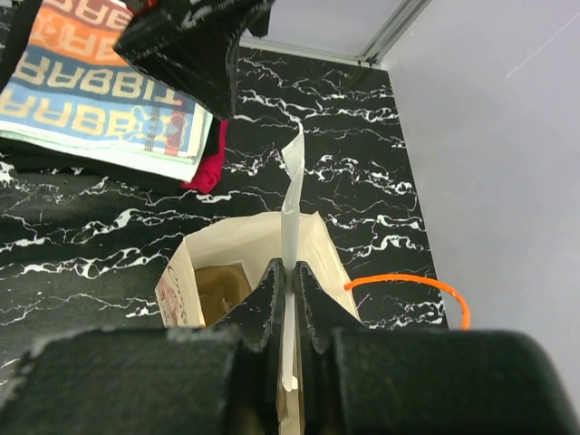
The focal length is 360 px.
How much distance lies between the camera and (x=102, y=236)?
463mm

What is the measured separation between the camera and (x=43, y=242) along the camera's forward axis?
1.427ft

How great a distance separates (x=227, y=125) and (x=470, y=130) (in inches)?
15.74

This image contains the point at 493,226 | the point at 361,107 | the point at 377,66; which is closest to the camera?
the point at 493,226

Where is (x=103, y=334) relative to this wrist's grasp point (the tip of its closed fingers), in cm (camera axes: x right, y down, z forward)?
(-1.7, -0.8, -11.4)

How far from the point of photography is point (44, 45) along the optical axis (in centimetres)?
46.7

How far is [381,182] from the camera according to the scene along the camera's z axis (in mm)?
674

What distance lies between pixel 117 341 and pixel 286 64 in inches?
27.62

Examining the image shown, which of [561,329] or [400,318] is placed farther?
[400,318]

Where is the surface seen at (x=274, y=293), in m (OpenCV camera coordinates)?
(-0.006, 0.021, 0.105)

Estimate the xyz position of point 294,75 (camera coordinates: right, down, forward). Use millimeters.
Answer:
(1, -273, 664)

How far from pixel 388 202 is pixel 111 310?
487 millimetres

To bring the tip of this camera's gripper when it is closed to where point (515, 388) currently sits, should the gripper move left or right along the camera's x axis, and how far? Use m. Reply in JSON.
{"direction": "right", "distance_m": 0.021}

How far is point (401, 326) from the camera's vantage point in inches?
23.71

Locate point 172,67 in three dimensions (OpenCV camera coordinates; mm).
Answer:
(-72, -91, 209)

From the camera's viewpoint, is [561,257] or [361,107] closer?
[561,257]

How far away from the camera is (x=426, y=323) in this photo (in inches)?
24.55

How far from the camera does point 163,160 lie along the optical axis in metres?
0.47

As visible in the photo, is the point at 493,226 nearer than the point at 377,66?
Yes

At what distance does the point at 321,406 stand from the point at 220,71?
203mm

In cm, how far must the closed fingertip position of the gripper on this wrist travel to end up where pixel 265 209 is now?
42.0

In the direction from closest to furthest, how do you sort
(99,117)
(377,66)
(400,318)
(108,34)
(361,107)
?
(99,117), (108,34), (400,318), (361,107), (377,66)

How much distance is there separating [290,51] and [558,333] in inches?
25.03

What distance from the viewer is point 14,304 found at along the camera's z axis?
1.337ft

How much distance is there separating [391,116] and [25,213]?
648 millimetres

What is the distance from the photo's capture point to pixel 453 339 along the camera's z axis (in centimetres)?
3.4

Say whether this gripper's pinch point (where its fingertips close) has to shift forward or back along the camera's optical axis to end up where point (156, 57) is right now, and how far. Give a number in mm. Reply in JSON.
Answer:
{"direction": "forward", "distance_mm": 52}
